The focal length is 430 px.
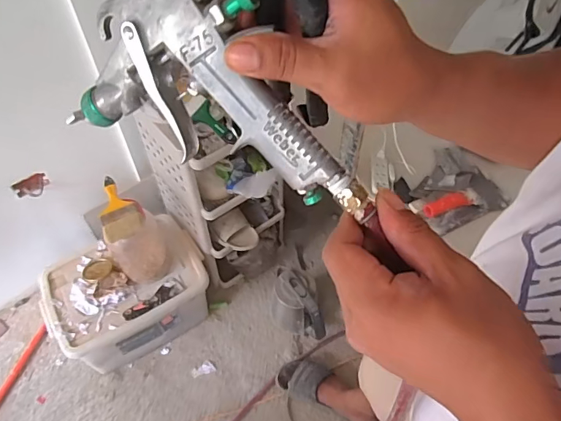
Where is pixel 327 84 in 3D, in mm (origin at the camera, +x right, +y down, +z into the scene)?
(24, -65, 226)

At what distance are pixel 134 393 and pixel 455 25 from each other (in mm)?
1624

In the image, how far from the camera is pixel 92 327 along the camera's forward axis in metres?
1.21

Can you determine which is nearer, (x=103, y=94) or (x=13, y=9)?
(x=103, y=94)

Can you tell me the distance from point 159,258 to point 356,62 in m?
1.16

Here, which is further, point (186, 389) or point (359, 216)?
point (186, 389)

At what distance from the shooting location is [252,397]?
1335 mm

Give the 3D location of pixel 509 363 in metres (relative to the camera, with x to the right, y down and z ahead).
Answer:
(0.107, 0.072, 0.212)

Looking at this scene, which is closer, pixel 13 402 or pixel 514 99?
pixel 514 99

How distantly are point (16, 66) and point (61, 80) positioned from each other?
0.354 ft

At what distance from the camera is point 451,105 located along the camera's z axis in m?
0.27

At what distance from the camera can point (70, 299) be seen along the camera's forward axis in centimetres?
125.3

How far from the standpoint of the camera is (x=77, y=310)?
123.6 cm

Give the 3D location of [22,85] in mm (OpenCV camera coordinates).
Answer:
(-680, -329, 1093)

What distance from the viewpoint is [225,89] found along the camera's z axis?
0.802 feet

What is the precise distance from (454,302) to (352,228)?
6.5cm

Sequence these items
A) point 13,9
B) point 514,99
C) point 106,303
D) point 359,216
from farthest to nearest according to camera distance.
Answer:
point 106,303, point 13,9, point 514,99, point 359,216

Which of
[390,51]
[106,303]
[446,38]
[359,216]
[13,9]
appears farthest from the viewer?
[446,38]

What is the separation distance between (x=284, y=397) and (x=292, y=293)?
1.090ft

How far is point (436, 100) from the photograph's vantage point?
0.845 feet

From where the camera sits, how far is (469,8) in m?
1.48

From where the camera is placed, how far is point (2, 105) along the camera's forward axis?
43.09 inches

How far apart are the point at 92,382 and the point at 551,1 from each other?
1784mm
